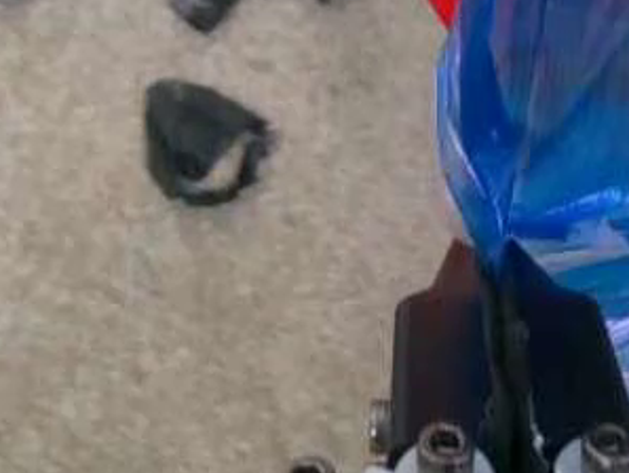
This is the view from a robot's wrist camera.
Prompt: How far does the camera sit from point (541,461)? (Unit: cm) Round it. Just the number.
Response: 9

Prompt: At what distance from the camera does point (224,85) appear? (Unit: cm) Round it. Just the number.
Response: 38

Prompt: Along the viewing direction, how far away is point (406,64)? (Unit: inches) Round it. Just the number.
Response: 16

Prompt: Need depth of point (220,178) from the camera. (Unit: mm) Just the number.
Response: 363

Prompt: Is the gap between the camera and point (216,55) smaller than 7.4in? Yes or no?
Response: no

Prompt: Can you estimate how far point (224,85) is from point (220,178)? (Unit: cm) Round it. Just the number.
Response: 4

